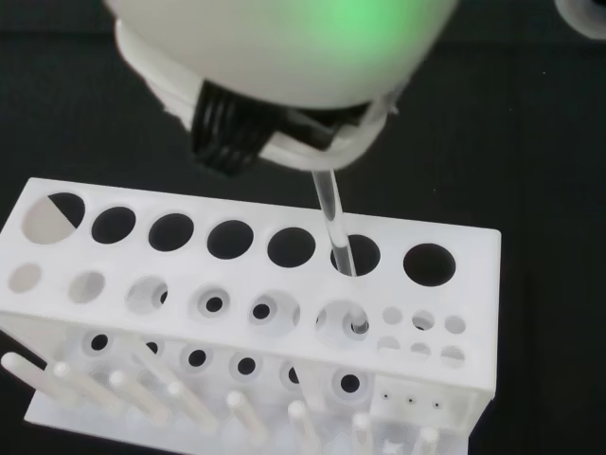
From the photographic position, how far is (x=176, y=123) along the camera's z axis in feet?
1.369

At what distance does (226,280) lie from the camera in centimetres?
25.1

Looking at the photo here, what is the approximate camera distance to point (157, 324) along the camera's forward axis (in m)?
0.245

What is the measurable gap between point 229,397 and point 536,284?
0.613 feet

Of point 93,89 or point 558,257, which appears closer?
point 558,257

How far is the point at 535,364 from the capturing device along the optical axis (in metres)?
0.307

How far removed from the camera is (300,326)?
23.8 centimetres

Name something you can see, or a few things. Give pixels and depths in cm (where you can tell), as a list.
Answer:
- thin glass rod (333, 224)
- white test tube rack (236, 312): 24.4 cm

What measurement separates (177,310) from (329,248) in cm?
7.0

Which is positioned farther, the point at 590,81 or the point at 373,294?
the point at 590,81

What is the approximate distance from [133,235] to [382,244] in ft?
0.375

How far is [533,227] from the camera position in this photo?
13.68 inches

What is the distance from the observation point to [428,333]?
230 mm

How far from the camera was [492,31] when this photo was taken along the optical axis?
433 millimetres

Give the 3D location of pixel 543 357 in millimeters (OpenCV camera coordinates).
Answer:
(125, 68, 308)

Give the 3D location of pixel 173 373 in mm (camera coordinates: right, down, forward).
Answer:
(-72, 79, 317)

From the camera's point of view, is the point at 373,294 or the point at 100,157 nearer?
the point at 373,294

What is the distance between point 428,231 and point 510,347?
103 mm
